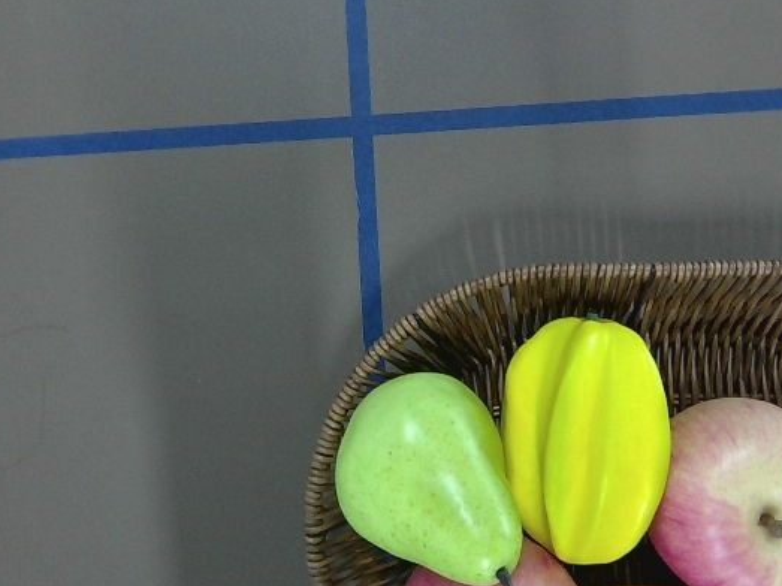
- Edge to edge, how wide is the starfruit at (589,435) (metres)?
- about 0.067m
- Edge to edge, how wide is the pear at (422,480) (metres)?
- about 0.068m
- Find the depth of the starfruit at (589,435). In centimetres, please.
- about 27.3cm
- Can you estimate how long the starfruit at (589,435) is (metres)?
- about 0.099m
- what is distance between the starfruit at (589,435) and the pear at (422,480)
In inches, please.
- about 2.7in
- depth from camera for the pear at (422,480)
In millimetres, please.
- about 264mm
